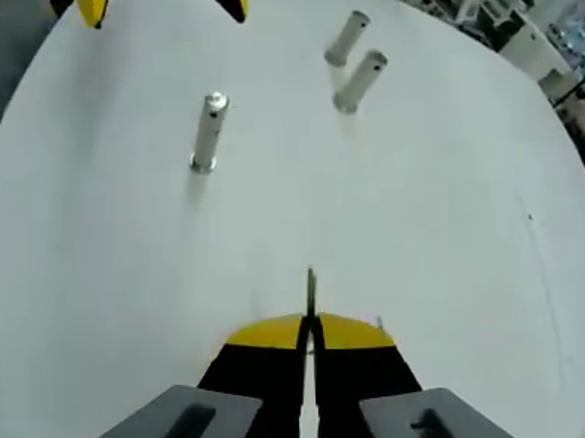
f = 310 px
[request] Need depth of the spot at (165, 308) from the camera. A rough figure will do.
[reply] around 16 centimeters
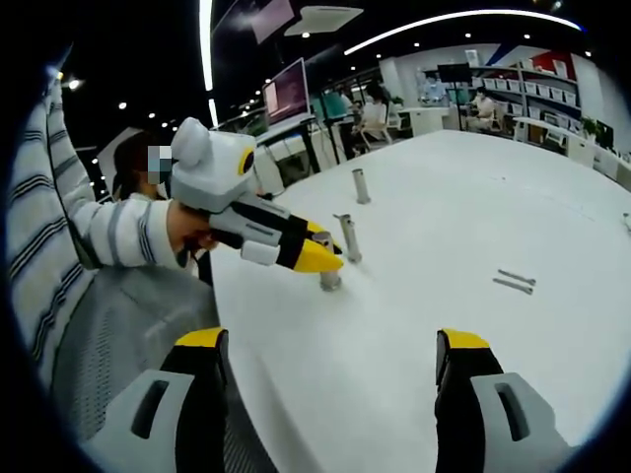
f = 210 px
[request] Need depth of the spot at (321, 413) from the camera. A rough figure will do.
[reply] around 12 centimeters
